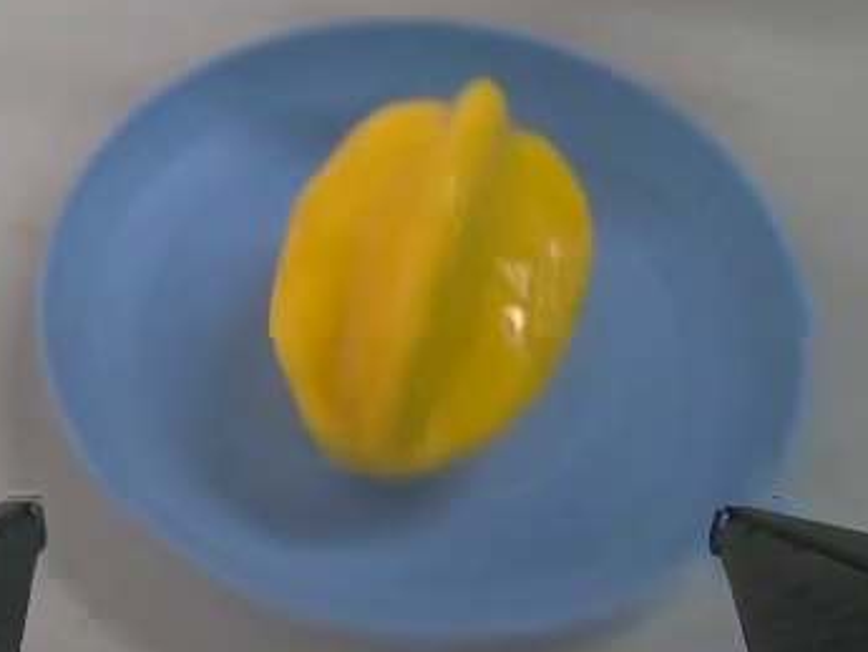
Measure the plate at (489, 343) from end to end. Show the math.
True size ≈ 18.6 cm
Endpoints: (52, 252), (800, 409)
Apparent size = √((800 − 52)² + (409 − 252)²) = 764 px
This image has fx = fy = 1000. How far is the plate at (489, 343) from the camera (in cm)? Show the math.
Depth = focal length × true size ÷ apparent size = 1000 × 18.6 ÷ 764 = 24.3 cm
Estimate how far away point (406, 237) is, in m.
0.203
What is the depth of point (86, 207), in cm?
26.3
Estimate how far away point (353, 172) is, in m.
0.224
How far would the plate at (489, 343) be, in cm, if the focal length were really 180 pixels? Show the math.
Depth = focal length × true size ÷ apparent size = 180 × 18.6 ÷ 764 = 4.4 cm
